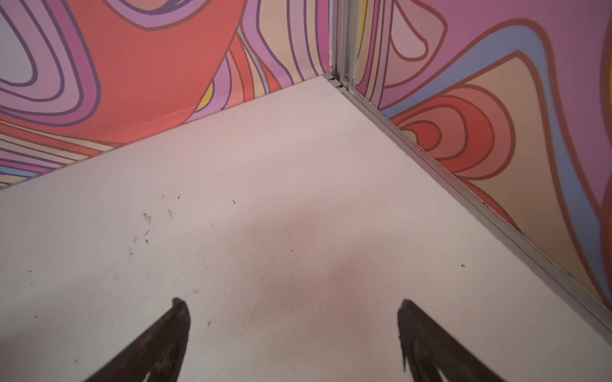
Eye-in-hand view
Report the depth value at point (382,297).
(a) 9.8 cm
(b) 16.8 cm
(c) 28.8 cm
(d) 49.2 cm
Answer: (b)
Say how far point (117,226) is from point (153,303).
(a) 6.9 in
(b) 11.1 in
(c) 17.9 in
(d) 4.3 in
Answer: (d)
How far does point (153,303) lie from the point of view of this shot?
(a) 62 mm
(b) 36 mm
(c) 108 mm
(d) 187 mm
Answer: (d)
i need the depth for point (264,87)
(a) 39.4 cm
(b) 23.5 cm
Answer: (a)
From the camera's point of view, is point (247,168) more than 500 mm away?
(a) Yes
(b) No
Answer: (b)
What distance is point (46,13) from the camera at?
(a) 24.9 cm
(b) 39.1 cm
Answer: (a)
